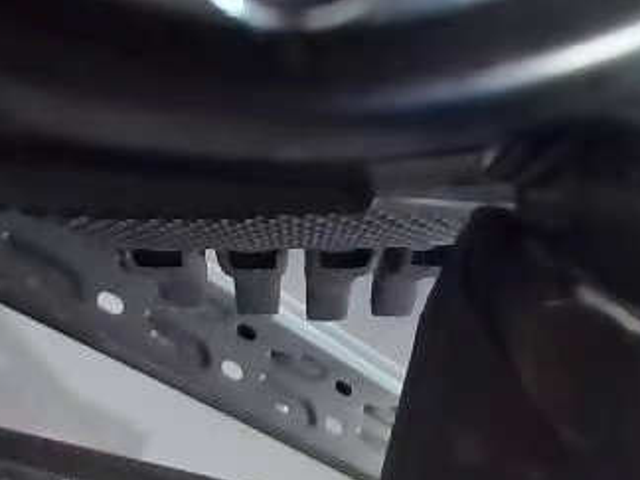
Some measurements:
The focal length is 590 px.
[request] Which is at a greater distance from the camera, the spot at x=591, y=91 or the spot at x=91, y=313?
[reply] It's the spot at x=91, y=313.
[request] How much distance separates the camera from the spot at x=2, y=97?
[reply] Its depth is about 5.0 centimeters.
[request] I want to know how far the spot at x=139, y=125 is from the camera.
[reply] Depth: 5.2 centimeters.
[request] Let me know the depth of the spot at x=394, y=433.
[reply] Looks like 6.7 centimeters.
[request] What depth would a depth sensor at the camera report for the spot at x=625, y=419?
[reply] 4.5 centimeters from the camera.
